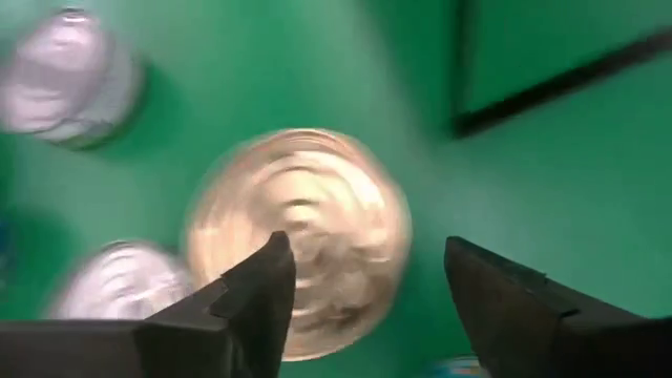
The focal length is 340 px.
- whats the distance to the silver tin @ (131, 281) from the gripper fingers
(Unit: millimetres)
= 118
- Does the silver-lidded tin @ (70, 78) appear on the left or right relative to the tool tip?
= left
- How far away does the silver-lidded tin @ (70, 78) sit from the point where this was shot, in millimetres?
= 205
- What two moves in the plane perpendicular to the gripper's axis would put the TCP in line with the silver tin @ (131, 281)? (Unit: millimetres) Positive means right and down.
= -106, 37
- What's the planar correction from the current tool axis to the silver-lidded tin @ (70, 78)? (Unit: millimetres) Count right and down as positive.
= -176, -48
